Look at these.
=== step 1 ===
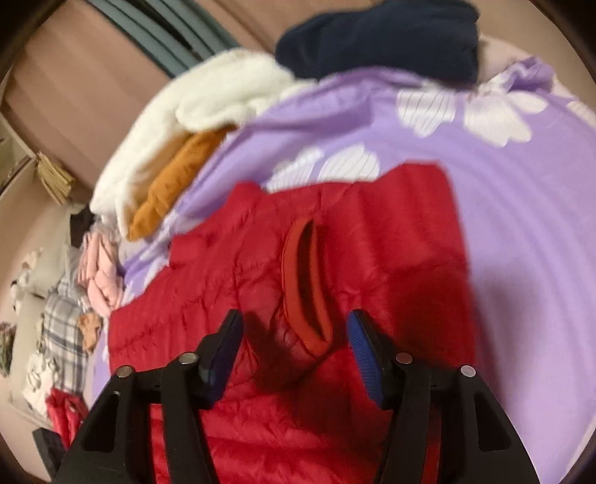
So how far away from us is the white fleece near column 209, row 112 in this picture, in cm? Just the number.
27.9

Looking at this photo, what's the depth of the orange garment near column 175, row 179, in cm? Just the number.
31.3

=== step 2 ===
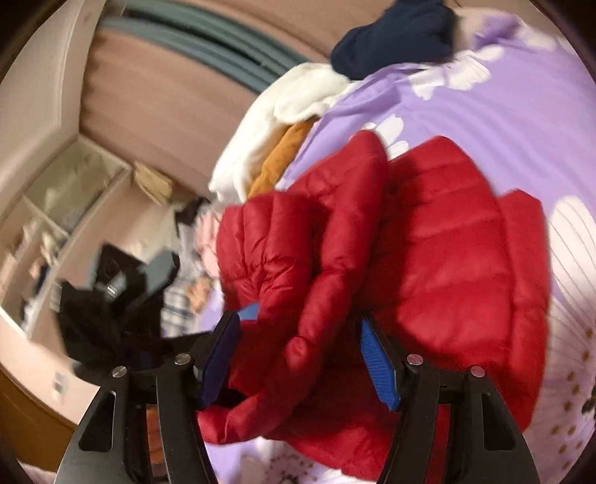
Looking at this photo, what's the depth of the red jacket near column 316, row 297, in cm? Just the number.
11.1

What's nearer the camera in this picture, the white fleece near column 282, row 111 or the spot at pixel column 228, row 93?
white fleece near column 282, row 111

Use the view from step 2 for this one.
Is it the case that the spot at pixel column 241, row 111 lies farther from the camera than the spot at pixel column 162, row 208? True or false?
false

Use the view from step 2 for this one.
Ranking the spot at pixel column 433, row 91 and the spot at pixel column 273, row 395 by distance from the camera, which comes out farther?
spot at pixel column 433, row 91

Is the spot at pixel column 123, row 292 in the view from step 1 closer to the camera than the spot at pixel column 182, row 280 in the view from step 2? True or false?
true

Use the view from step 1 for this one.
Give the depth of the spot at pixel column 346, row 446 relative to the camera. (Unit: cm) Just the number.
8.3

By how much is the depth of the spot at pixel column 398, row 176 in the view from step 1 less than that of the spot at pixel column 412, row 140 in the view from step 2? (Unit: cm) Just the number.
14.0

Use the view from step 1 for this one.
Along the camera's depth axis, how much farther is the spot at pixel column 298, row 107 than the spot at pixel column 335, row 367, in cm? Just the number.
12.6

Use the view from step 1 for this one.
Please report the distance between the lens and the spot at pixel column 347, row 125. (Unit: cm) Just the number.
23.5

